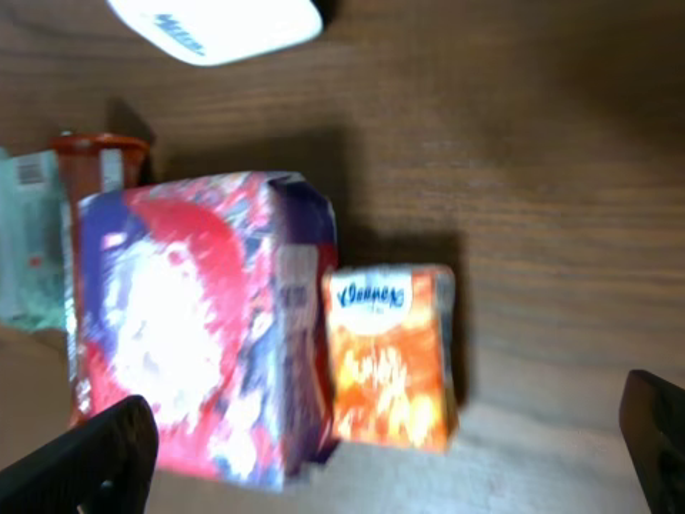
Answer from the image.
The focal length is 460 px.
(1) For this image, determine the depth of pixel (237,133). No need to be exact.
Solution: 25 cm
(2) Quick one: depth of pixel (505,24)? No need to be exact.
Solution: 19 cm
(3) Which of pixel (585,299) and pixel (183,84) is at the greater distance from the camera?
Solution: Pixel (183,84)
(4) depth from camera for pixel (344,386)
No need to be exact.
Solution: 20 cm
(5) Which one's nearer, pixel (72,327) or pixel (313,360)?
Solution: Pixel (313,360)
